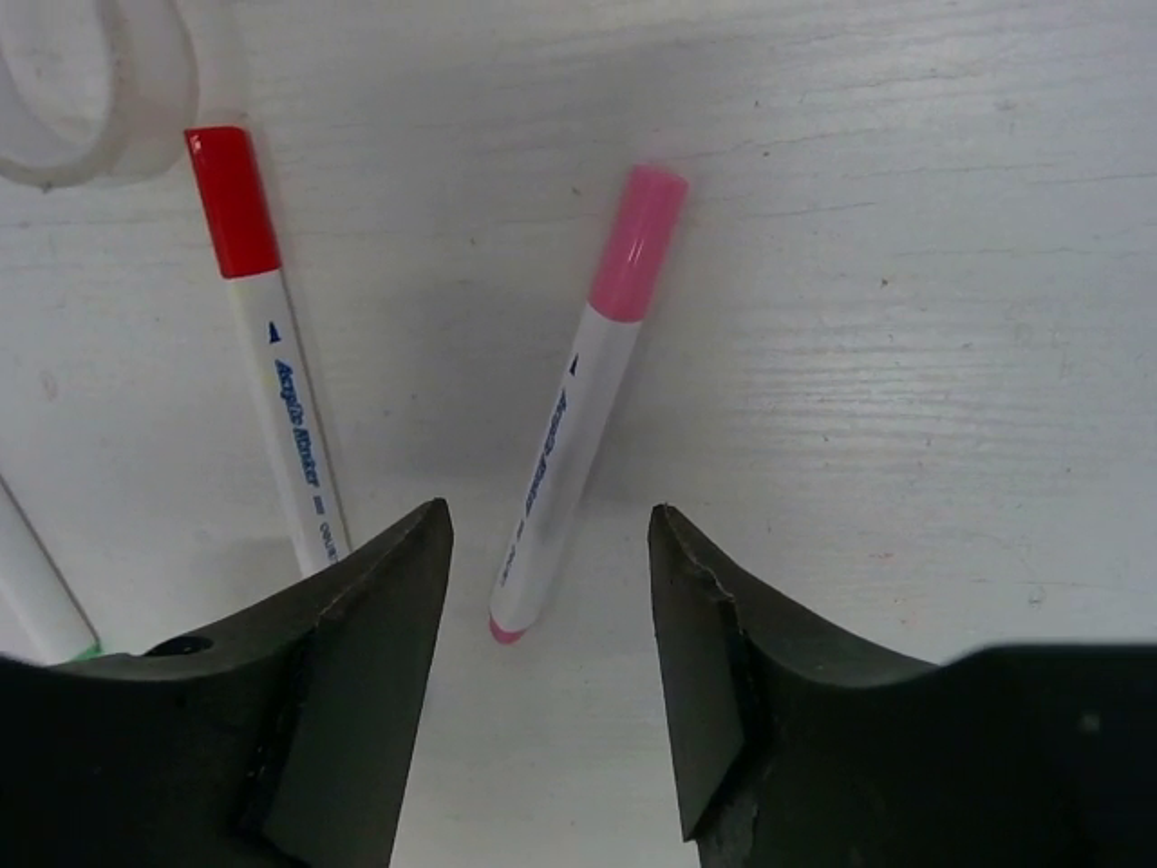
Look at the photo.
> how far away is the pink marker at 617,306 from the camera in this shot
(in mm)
152 mm
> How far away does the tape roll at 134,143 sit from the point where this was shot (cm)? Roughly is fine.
15 cm
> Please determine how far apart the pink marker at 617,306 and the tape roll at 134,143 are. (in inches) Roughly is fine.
4 in
